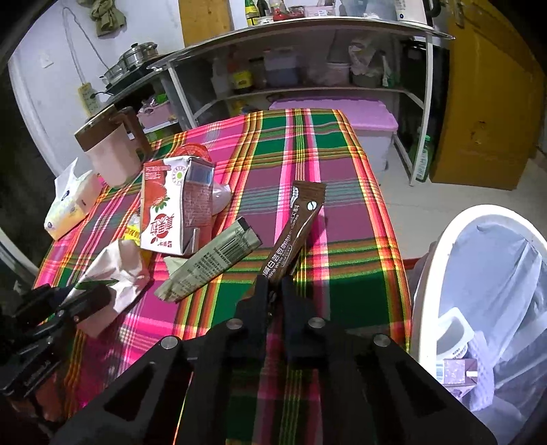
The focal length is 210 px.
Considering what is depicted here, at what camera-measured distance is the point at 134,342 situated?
0.402 feet

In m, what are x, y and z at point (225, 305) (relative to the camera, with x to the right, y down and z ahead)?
(-0.032, 0.051, 0.134)

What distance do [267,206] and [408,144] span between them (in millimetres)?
1098

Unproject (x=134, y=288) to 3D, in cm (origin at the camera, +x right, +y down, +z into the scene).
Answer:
(-11.2, 4.7, 13.9)

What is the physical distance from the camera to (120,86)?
0.665 m

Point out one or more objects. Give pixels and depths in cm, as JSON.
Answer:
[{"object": "brown coffee sachet", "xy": [295, 233], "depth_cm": 12.1}, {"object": "lined white bin", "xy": [441, 246], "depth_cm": 11.1}]

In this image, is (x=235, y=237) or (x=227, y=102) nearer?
(x=235, y=237)

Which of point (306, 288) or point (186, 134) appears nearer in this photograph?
point (306, 288)

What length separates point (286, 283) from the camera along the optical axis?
110mm

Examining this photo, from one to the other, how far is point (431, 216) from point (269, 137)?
82.4cm

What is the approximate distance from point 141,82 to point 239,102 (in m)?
0.570

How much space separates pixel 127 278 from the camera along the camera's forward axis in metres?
0.134

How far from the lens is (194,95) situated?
2.666 ft

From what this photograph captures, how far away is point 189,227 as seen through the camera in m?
0.140

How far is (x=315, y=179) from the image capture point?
19.3cm

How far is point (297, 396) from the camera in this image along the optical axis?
89 mm

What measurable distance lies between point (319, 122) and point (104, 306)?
33.4 cm

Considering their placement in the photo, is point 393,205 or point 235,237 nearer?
point 235,237
